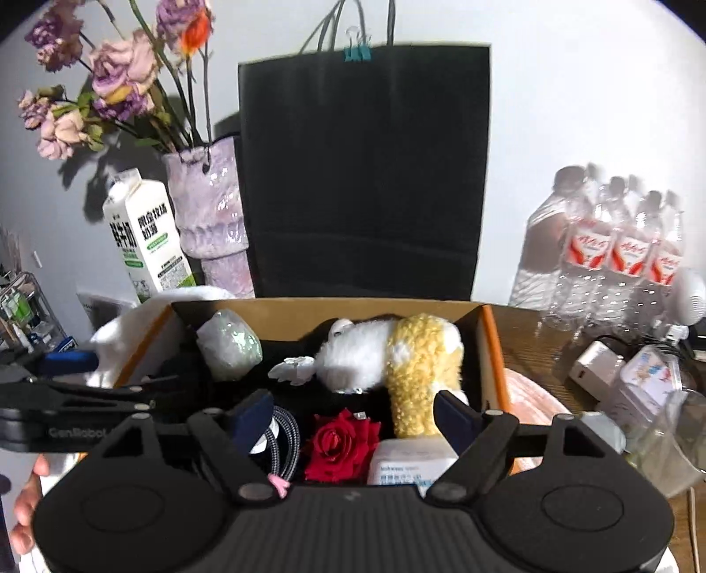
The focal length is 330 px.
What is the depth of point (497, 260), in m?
0.41
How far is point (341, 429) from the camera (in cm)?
21.3
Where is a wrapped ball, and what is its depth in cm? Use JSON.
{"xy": [230, 348], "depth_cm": 26.9}
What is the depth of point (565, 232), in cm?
33.2
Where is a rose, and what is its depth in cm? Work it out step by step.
Pixel: (340, 445)
Opposite edges: (310, 441), (372, 454)
Apparent span = √((372 − 310)² + (454 − 441)²) = 63 px
True span ≈ 4.2 cm
Distance from the camera = focal length × true span ÷ apparent span = 330 × 4.2 ÷ 63 = 22.0 cm
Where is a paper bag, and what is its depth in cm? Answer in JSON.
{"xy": [362, 176], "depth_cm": 28.9}
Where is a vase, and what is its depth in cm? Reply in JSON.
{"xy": [212, 212], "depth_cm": 35.0}
